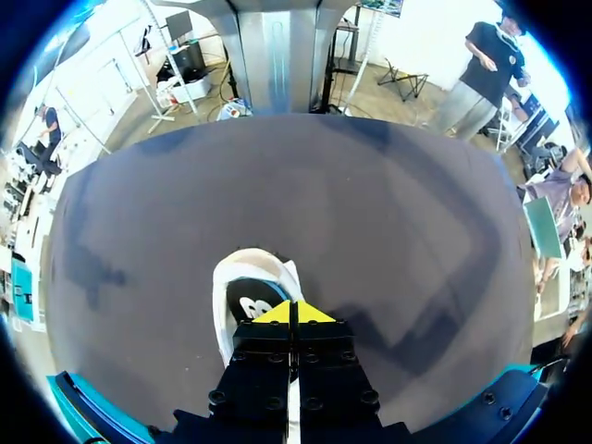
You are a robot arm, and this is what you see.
What distance is there between the sneaker at pixel x=242, y=282 and point x=188, y=366? (in inches) 8.0 inches
camera distance: the sneaker at pixel x=242, y=282 less than point x=201, y=90? Return a boolean. true
How much distance separates the camera from point x=299, y=240? (in inches) 10.4 inches
